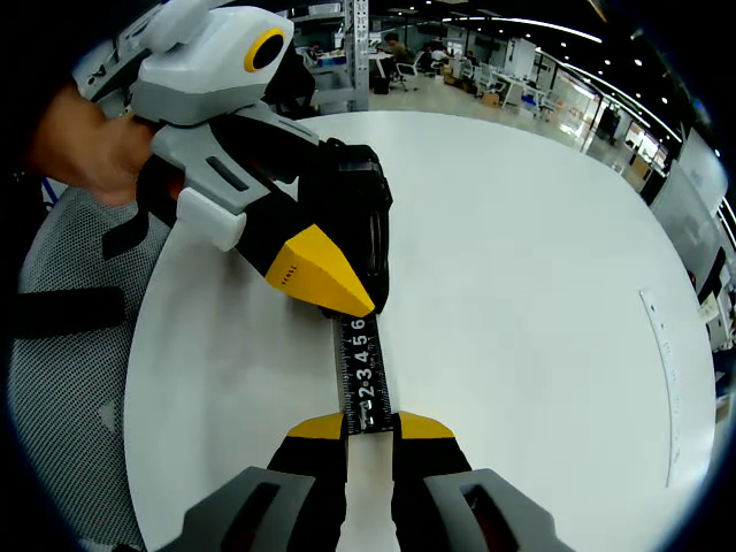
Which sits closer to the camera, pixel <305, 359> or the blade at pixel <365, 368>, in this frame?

the blade at pixel <365, 368>

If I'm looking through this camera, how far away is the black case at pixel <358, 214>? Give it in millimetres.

approx. 116 mm

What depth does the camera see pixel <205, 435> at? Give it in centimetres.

approx. 11.8 cm

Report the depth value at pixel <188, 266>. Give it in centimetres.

approx. 19.1 cm

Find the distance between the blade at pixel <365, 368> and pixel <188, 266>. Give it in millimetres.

approx. 204 mm

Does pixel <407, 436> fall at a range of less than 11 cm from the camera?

yes

